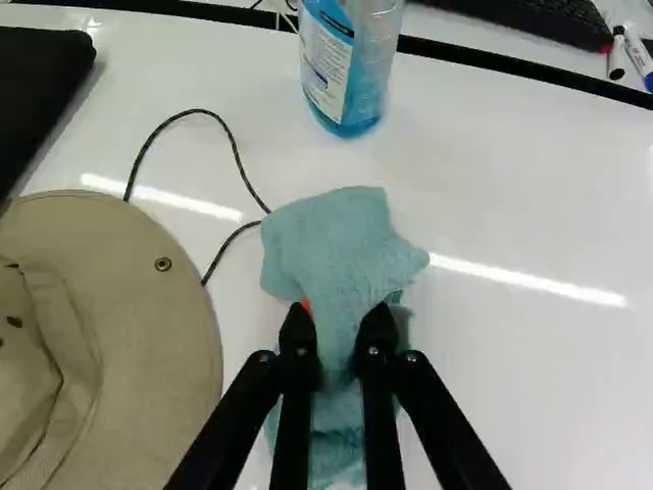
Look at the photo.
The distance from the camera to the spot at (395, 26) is 18 centimetres.
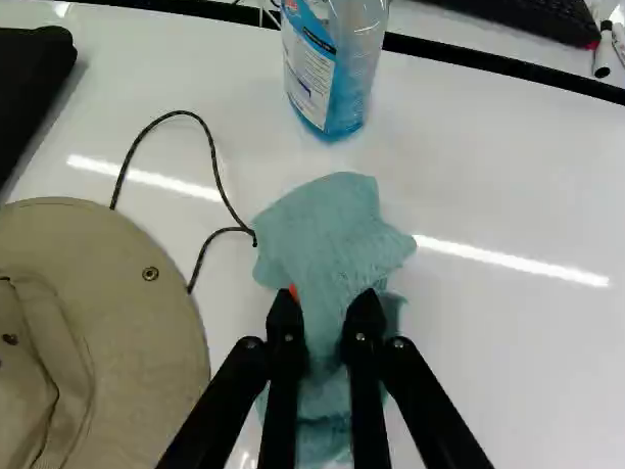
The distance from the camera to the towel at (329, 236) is 14 centimetres.
